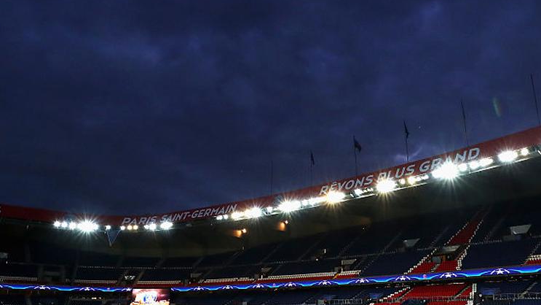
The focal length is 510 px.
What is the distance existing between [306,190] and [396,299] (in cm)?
1220

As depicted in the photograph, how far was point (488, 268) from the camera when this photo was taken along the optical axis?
116ft

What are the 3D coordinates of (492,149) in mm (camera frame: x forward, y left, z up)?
(31919, -14348, 157)

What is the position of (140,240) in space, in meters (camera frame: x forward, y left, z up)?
(65.98, 16.11, -11.09)

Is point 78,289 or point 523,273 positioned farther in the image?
point 78,289

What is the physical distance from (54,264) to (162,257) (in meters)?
12.8

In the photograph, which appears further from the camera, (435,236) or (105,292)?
(105,292)

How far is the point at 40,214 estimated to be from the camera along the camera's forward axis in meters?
55.9

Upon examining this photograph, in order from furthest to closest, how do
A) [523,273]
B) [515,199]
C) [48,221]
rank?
1. [48,221]
2. [515,199]
3. [523,273]

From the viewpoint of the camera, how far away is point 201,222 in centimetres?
5604

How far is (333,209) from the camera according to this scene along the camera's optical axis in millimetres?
52978

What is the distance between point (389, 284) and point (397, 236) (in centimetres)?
697

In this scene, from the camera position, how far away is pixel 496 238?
131 ft

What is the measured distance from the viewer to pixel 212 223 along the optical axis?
190ft

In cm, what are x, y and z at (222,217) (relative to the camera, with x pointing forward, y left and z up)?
(5274, 480, -668)

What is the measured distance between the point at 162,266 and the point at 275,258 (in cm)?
1746

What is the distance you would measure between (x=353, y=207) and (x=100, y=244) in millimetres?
33739

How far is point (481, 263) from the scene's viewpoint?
122 feet

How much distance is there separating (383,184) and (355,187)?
9.09 ft

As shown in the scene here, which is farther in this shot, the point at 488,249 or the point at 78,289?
the point at 78,289

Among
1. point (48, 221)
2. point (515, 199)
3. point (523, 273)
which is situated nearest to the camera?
point (523, 273)

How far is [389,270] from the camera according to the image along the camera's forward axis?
43.2m

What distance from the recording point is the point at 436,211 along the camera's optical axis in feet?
163
